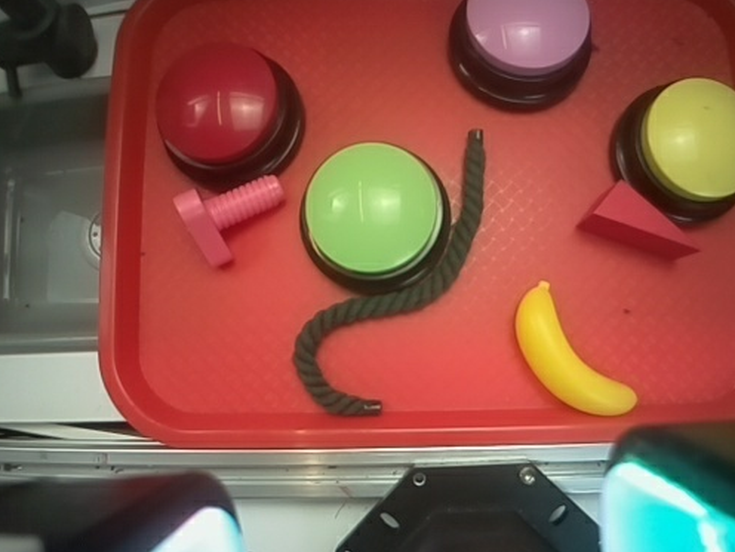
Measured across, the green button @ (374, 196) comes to 7.4 cm.
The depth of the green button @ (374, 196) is 26.1 cm.
